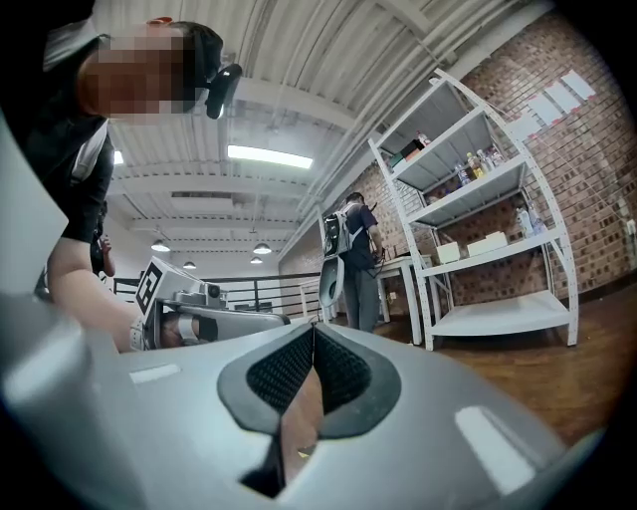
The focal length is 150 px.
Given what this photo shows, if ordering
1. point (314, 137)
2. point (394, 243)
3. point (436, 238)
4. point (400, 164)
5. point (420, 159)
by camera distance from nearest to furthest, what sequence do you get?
point (420, 159) → point (400, 164) → point (436, 238) → point (394, 243) → point (314, 137)

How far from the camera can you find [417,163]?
0.991m

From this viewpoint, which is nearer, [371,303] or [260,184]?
[371,303]

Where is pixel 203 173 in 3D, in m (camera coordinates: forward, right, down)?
(2.201, -2.112, -1.490)

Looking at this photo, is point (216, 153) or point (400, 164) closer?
point (400, 164)

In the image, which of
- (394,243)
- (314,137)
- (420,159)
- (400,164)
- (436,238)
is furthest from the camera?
(314,137)

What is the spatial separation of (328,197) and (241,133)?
212.4 centimetres

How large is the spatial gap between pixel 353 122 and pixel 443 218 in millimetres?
1602

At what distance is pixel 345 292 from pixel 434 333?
2.596 feet

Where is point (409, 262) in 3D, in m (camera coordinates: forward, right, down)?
(1.146, 0.763, 0.067)

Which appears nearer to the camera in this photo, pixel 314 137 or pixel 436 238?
pixel 436 238

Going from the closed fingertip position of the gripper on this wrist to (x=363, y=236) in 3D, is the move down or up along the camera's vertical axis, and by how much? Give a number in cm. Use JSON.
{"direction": "up", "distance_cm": 20.7}

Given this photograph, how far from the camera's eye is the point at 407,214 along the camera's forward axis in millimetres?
1633

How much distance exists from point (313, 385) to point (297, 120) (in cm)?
285.5

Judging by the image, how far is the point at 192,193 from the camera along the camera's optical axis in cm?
248.1

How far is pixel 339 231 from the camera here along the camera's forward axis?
1.262 meters

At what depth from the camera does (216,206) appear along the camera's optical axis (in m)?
2.755

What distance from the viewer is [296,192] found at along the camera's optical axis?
3.041 m

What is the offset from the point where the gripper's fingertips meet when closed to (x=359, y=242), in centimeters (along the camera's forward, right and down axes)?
(114.3, 36.1, -15.4)

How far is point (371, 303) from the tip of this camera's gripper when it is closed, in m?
1.183

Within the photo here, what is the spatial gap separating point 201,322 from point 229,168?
3.040 metres

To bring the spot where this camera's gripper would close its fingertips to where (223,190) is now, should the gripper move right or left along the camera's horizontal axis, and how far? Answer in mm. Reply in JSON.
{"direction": "left", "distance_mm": 1690}

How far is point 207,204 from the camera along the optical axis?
8.568ft

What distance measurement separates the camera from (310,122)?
69.05 inches

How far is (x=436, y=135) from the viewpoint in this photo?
1050 mm

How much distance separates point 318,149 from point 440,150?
2014mm

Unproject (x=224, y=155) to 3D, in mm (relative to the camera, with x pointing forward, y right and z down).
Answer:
(1999, -1543, -1628)
